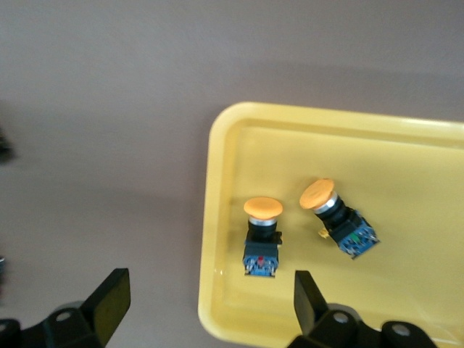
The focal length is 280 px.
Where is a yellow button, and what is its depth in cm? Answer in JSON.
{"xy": [263, 208], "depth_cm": 27.2}
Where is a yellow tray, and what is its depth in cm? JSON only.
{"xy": [395, 168], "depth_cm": 27.1}
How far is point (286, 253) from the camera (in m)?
0.309
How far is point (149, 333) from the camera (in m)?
0.364
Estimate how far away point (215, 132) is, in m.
0.255
